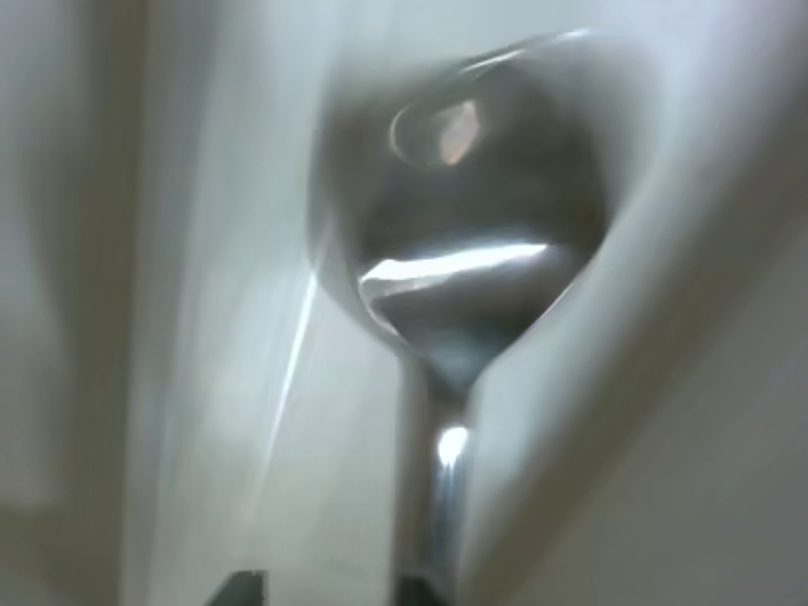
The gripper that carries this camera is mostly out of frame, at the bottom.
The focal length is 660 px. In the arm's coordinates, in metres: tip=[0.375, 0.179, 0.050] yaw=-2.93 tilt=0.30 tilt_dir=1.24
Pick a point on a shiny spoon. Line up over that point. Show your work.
Shiny spoon: pixel (480, 223)
Spot straight below the gripper: (367, 364)
Gap right in the picture ≈ 0.019 m
Gap up in the picture ≈ 0.034 m
Picture right, in the arm's axes = (cos(yaw), sin(yaw)) = (cos(-2.93), sin(-2.93)) = (-0.978, -0.210)
Picture up, in the arm's axes = (-sin(yaw), cos(yaw)) = (0.210, -0.978)
Move = gap right · picture right + gap up · picture up = 0.019 · (-0.978, -0.210) + 0.034 · (0.210, -0.978) = (-0.011, -0.037) m
Target = tip + move = (0.375, 0.179) + (-0.011, -0.037) = (0.364, 0.142) m
Length of the move = √((-0.011)² + (-0.037)²) = 0.039 m
Lined up to begin with (within 0.02 m)? 0.039 ≥ 0.02, so no
